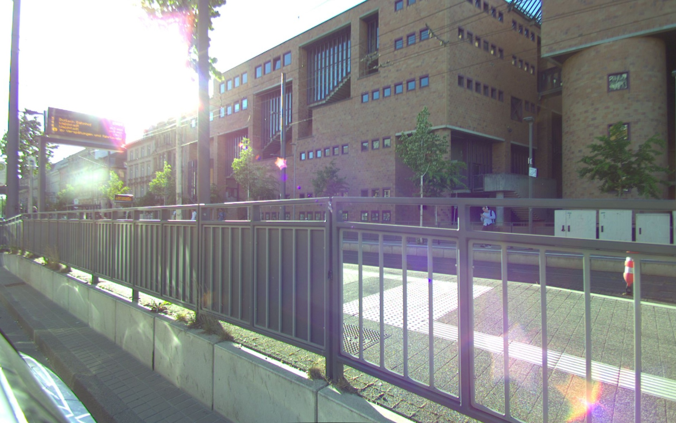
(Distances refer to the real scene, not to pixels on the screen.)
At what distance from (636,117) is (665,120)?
2.01 m

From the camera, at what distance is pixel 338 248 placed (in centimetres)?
1476

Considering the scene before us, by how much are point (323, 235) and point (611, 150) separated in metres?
15.8

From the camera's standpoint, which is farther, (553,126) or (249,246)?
(553,126)

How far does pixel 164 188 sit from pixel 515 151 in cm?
3385

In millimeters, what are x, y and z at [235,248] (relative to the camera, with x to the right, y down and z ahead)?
(-4485, 1697, 16120)

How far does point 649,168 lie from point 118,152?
77.8 feet

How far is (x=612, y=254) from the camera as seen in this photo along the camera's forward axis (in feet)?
34.3

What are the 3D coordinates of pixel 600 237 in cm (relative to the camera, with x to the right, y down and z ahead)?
(873, 87, 1145)

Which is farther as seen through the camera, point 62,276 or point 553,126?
point 553,126

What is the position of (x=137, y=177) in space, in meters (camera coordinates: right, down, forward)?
(-38.62, -6.29, 69.47)

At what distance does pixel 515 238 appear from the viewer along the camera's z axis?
13.1m

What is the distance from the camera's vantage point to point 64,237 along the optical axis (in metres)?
5.82

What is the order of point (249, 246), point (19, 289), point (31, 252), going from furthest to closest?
point (249, 246) → point (31, 252) → point (19, 289)

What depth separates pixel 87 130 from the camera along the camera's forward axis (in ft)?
28.4

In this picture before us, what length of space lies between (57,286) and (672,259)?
13142 mm

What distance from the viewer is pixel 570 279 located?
780 centimetres

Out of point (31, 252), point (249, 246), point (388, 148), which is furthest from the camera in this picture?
point (388, 148)

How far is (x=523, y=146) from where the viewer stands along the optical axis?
34.3 meters

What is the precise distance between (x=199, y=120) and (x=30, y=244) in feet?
23.8

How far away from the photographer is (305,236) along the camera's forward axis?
65.9 ft

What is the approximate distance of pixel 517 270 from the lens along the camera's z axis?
9188mm

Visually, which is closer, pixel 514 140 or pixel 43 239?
pixel 43 239
